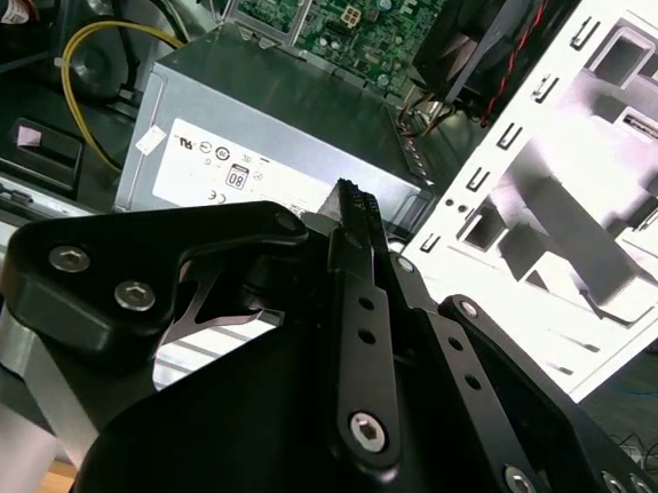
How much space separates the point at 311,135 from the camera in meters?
0.205

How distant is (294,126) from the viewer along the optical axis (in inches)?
8.02

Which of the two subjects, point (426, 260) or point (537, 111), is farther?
point (426, 260)

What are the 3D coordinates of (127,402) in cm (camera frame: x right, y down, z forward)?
(-3.1, 2.4, 6.9)

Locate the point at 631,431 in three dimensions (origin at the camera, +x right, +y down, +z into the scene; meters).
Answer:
(1.269, 0.780, 1.932)

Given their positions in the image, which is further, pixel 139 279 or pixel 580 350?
pixel 580 350

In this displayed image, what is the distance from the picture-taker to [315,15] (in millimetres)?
303

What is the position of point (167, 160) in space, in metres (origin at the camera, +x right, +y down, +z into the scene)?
(-0.077, -0.041, 0.211)

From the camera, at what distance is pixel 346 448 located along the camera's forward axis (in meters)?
0.060

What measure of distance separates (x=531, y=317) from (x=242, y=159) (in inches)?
14.83

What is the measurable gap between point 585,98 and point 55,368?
0.386 meters

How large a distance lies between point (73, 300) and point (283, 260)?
52 millimetres

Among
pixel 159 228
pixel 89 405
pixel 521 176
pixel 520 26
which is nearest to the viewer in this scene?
pixel 89 405

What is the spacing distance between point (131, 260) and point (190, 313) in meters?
0.023

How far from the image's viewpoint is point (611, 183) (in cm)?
38.1

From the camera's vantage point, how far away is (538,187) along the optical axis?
384 millimetres

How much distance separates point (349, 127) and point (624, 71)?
0.200m

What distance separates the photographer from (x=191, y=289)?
0.097 metres

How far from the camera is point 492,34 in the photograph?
0.588ft

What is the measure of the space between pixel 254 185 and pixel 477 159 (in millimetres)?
103

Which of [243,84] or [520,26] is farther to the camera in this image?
[243,84]

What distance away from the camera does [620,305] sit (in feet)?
0.891

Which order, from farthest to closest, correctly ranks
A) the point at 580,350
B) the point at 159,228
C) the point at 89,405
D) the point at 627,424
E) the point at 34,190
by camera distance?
the point at 627,424 → the point at 580,350 → the point at 34,190 → the point at 159,228 → the point at 89,405
